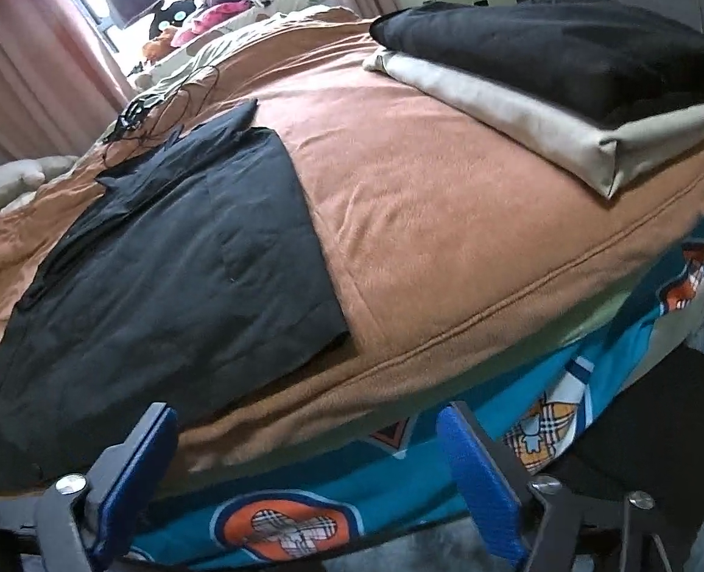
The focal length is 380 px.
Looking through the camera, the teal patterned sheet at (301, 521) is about 32.6 centimetres away.
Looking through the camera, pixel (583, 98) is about 17.3 centimetres away.
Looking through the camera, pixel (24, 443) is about 21.7 centimetres away.
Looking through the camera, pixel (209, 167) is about 45.1 centimetres away.
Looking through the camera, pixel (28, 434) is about 22.2 centimetres away.
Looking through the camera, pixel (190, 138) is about 55.4 centimetres away.
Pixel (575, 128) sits 18.8 centimetres from the camera.
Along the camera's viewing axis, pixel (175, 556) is 34.2 centimetres out.
